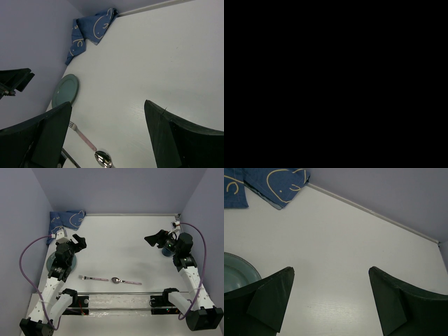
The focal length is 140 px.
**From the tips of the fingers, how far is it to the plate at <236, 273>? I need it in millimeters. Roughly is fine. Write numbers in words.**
two hundred seventy-six millimetres

